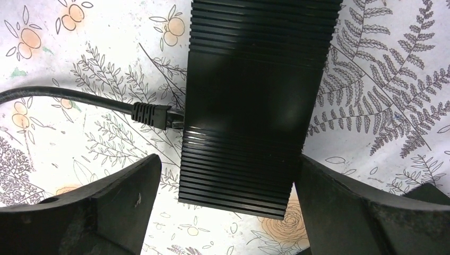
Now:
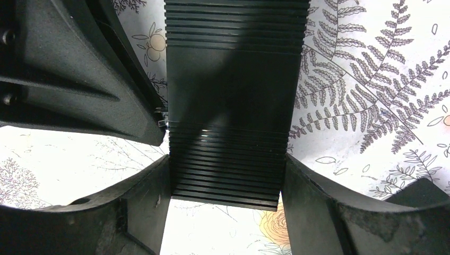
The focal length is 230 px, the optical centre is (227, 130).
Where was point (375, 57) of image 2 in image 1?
[395, 61]
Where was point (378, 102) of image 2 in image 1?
[393, 105]
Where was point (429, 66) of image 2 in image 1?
[446, 74]
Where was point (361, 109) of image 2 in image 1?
[376, 112]
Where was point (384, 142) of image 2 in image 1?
[394, 145]
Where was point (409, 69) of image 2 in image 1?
[427, 76]
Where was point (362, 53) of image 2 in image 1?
[383, 55]
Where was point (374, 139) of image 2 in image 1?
[385, 143]
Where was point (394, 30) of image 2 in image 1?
[417, 34]
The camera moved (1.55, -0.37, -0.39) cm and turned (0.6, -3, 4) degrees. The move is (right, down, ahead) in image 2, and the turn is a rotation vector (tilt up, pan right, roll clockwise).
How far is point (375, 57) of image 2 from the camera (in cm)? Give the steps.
Same point in image 1: (395, 61)
Lens distortion: small
Corrected for the turn = (395, 61) rotated by (-0.6, 3, -4) degrees = (408, 48)
Disparity in x = 408 − 375 = 33 px
Pixels from centre = 408 − 227 = 181 px
Depth = (focal length × move right − pixels from centre × move ahead) ÷ disparity = (230 × 1.55 − 181 × (-0.39)) ÷ 33 = (356.5 − (-70.59)) ÷ 33 = 427.09 ÷ 33 = 12.9 cm
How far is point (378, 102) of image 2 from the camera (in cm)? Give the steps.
Same point in image 1: (393, 105)
Lens distortion: small
Corrected for the turn = (393, 105) rotated by (-0.6, 3, -4) degrees = (410, 94)
Disparity in x = 410 − 378 = 32 px
Pixels from centre = 410 − 227 = 183 px
Depth = (focal length × move right − pixels from centre × move ahead) ÷ disparity = (230 × 1.55 − 183 × (-0.39)) ÷ 32 = (356.5 − (-71.37)) ÷ 32 = 427.87 ÷ 32 = 13.4 cm
